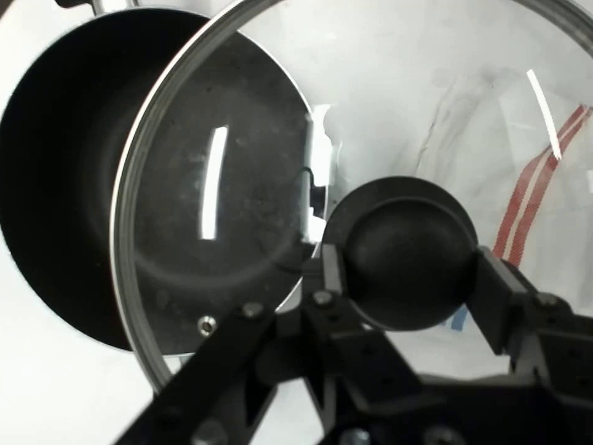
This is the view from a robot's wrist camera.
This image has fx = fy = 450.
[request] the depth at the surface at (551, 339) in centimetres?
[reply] 9.9
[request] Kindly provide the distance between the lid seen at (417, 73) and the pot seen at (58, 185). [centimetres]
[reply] 32.6
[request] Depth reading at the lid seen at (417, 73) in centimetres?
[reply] 38.3
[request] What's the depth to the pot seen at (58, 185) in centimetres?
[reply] 40.8
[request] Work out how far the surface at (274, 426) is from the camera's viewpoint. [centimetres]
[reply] 45.7
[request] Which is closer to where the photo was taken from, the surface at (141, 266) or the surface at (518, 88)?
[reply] surface at (141, 266)
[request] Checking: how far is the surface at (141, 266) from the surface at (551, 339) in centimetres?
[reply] 19.4
